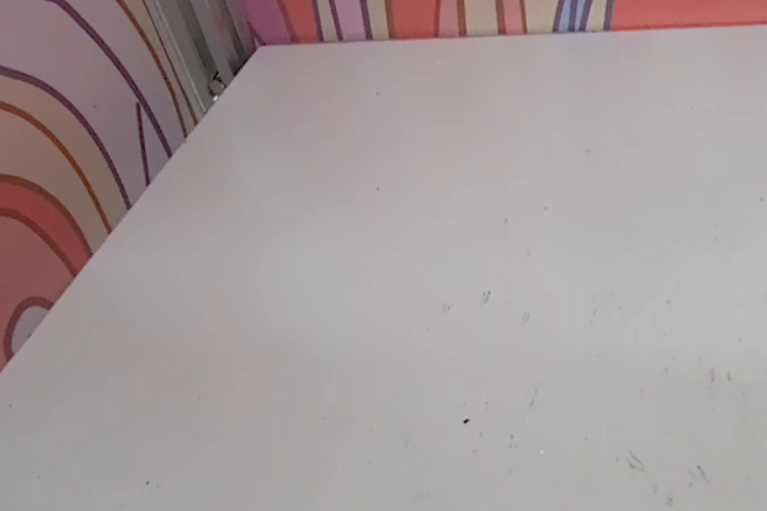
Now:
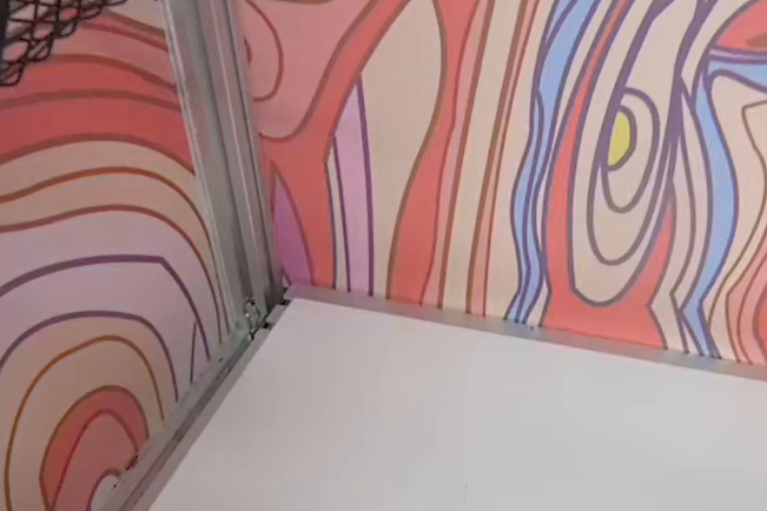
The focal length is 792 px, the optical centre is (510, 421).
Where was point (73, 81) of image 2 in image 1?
out of view
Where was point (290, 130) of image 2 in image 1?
out of view
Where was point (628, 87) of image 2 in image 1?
out of view
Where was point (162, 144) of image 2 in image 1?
out of view
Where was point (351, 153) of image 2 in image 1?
out of view
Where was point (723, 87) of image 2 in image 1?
out of view
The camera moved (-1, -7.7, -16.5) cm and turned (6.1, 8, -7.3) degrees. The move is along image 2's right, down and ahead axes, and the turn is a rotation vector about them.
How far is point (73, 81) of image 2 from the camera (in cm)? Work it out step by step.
Same point in image 1: out of view, so can't triangulate
Depth by eye ≈ 42.0 cm
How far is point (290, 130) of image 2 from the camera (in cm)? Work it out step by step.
Same point in image 1: out of view, so can't triangulate
Depth by eye ≈ 56.0 cm
